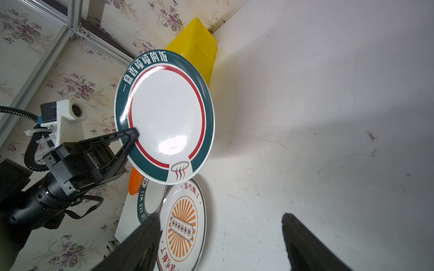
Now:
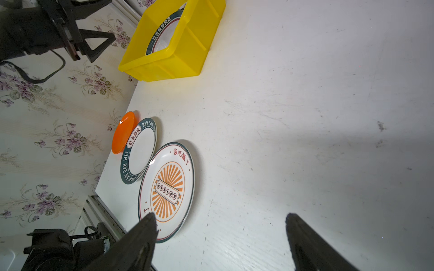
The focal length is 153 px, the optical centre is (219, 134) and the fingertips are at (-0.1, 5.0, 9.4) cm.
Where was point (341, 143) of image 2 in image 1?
[338, 157]
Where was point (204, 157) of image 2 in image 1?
[213, 188]
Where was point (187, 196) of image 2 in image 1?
[200, 230]
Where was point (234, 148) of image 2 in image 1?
[240, 175]
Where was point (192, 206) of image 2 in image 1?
[207, 241]
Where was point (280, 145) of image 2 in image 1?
[281, 166]
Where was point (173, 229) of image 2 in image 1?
[190, 268]
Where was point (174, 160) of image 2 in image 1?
[186, 194]
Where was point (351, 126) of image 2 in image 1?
[343, 140]
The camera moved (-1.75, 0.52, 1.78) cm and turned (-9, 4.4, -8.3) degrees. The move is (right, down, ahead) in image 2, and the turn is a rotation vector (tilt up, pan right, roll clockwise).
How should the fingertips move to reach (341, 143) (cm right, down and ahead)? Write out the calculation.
In image 1: (338, 157)
Lens distortion: small
With the camera's turn undone = (338, 157) rotated by (9, -4.4, 8.3) degrees = (316, 147)
Shift in x = 316 − 341 = -25 px
Pixels from centre = 316 − 219 = 97 px
Depth = (focal length × move right − pixels from centre × move ahead) / shift = (153 × (-1.75) − 97 × 1.78) / (-25) = (-267.75 − 172.66) / (-25) = -440.41 / (-25) = 17.6 cm
Right of the camera = (x − centre x) × depth / focal length = (341 − 219) × 17.6 / 153 = 14.0 cm
Down from the camera = (y − centre y) × depth / focal length = (143 − 134) × 17.6 / 153 = 1.0 cm
From the fingertips = (right, down, depth) − fingertips = (14.0, 1.0, 17.6) − (-0.1, 5.0, 9.4) = (14.1, -4.0, 8.2) cm
Between the fingers? no
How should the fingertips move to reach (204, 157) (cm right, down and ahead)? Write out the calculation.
In image 1: (213, 188)
Lens distortion: small
With the camera's turn undone = (213, 188) rotated by (9, -4.4, 8.3) degrees = (196, 160)
Shift in x = 196 − 204 = -8 px, too small to triangulate
Estimated depth ≈ 29.3 cm
Right of the camera ≈ -2.9 cm
Down from the camera ≈ 4.2 cm
From the fingertips = (right, down, depth) − fingertips = (-2.9, 4.2, 29.3) − (-0.1, 5.0, 9.4) = (-2.8, -0.8, 19.9) cm
Between the fingers? no
